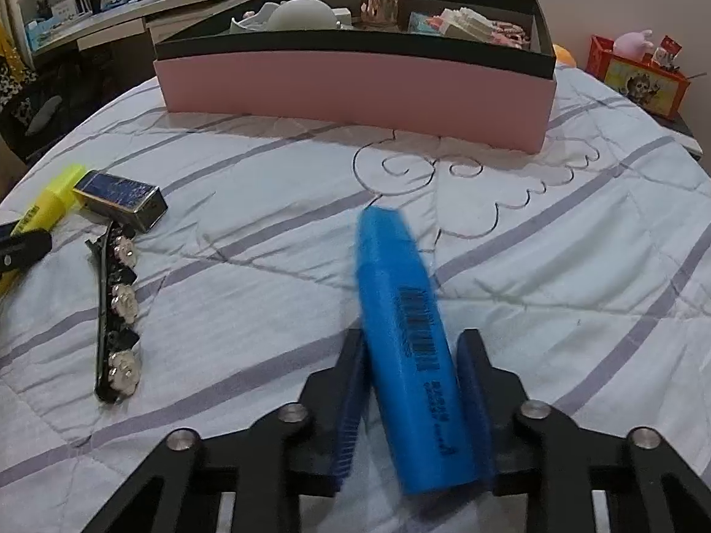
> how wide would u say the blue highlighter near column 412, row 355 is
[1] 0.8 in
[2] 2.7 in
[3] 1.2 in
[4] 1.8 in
1
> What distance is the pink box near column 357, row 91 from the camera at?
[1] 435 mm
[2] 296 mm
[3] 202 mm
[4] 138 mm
3
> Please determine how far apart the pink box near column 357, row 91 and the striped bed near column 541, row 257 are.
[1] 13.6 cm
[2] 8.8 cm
1
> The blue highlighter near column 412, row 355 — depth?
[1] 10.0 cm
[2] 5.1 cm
1
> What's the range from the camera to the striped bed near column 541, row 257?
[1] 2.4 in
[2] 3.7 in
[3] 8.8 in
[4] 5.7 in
4
